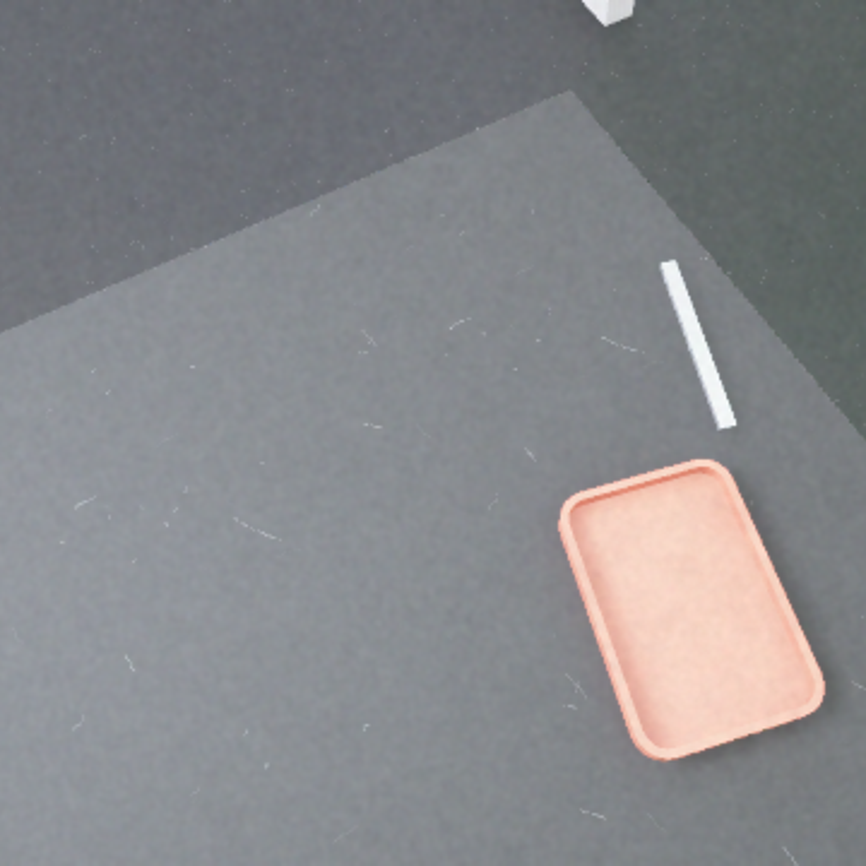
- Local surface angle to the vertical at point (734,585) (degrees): 90
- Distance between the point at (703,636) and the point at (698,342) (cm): 18
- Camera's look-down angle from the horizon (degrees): 64
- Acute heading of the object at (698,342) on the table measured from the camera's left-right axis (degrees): 80
